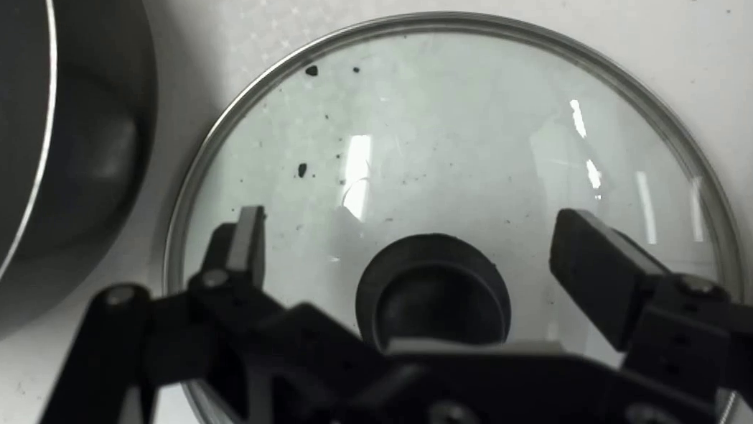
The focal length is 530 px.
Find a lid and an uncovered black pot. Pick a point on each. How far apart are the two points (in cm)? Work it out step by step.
Lid: pixel (445, 123), depth ≈ 24.2 cm
Uncovered black pot: pixel (1, 87), depth ≈ 28.4 cm
Gap across the image ≈ 23.0 cm
Depth gap = 28.4 − 24.2 = 4.2 cm
Distance = √(gap across the image² + depth gap²) = √(23.0² + 4.2²) = 23.4 cm
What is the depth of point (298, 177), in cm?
25.5
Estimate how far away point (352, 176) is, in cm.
25.0
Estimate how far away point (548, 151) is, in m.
0.23
